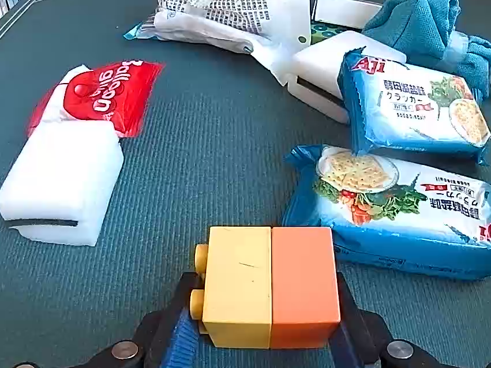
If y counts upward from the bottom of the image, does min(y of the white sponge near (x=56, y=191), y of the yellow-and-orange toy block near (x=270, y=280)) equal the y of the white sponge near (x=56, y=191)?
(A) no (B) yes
A
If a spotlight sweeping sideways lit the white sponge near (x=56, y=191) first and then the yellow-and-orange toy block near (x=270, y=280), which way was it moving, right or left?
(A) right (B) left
A
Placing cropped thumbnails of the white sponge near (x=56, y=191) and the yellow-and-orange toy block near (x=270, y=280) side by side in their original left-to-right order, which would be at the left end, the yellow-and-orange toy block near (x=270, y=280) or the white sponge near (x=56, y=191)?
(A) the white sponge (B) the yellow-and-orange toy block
A
